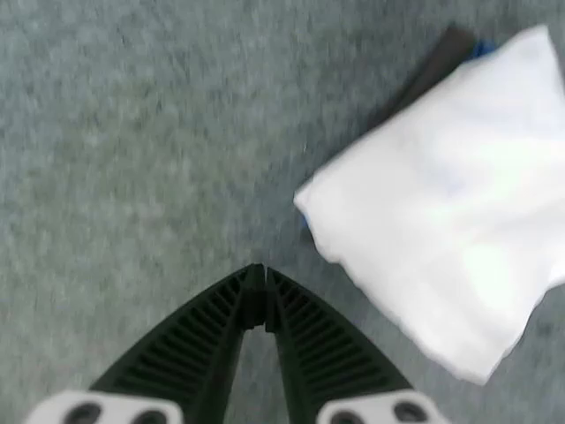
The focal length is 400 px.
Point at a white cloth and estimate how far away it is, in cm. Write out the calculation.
Pixel: (438, 211)
Edges: (409, 108), (545, 291)
Size in pixels = sqrt((545 - 409)**2 + (291 - 108)**2) = 228 px
Physical size ~ 12.5 cm
Distance = focal length * physical size / size in pixels = 400 * 12.5 / 228 = 21.9 cm
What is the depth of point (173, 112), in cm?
26.4
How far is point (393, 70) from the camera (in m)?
0.270
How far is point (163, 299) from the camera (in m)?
0.275
